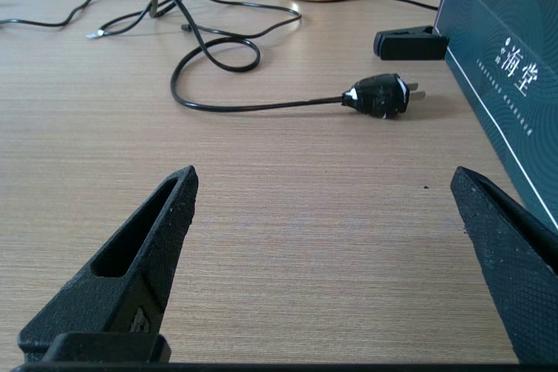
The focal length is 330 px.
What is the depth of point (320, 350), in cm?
13.2
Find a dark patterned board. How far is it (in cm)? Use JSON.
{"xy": [551, 43], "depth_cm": 16.2}
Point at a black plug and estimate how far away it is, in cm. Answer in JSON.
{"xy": [378, 94], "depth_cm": 22.2}
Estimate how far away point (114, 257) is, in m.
0.078
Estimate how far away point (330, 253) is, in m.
0.164
